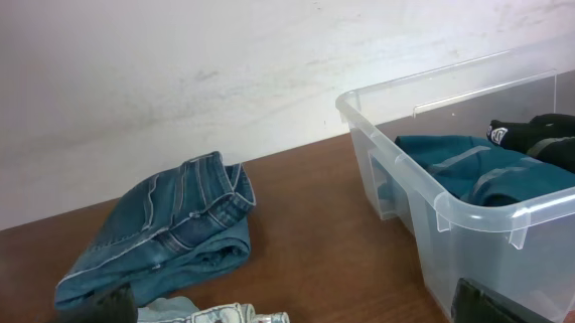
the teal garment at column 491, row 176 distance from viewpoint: 27.6 cm.
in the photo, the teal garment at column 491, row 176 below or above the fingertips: Above.
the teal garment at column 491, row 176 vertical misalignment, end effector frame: Down 4.5 cm.
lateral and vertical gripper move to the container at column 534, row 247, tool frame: Right 13.5 cm / down 4.2 cm.
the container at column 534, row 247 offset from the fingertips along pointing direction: 7.8 cm.
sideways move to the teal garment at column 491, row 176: Right 16.6 cm.
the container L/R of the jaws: Right.
